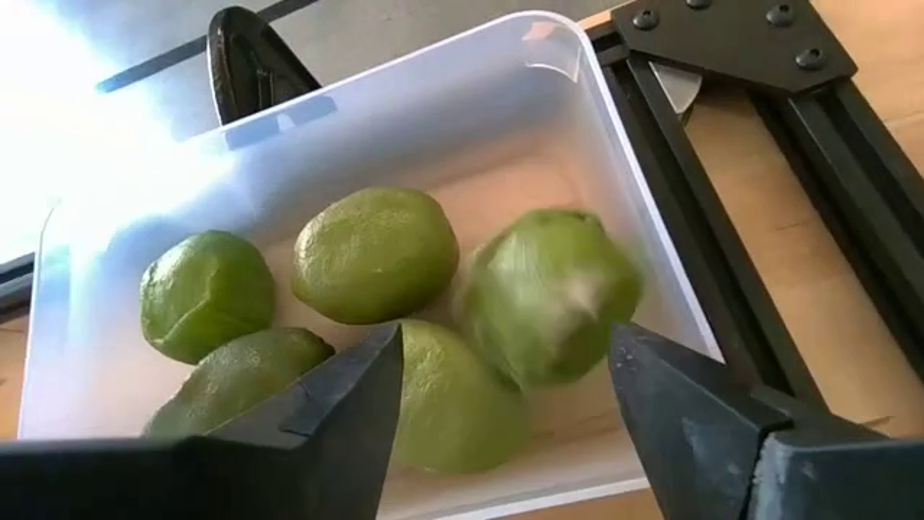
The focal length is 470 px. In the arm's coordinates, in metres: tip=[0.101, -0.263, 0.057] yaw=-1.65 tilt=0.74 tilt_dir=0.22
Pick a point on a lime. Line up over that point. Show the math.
Lime: at (552, 295)
Where the gripper would land: (529, 353)
Error right in the image ≈ 0.007 m
Error up in the image ≈ 0.015 m
Image right, in the arm's axes = (cos(yaw), sin(yaw)) = (cos(-1.65), sin(-1.65)) = (-0.079, -0.997)
Image up, in the arm's axes = (-sin(yaw), cos(yaw)) = (0.997, -0.079)
Move = error right · image right + error up · image up = 0.007 · (-0.079, -0.997) + 0.015 · (0.997, -0.079) = (0.014, -0.008) m
New position = tip + move = (0.101, -0.263) + (0.014, -0.008) = (0.115, -0.271) m
Length of the move = √(0.014² + (-0.008)²) = 0.016 m
Lined up before moving (within 0.02 m)? 0.016 < 0.02, so yes
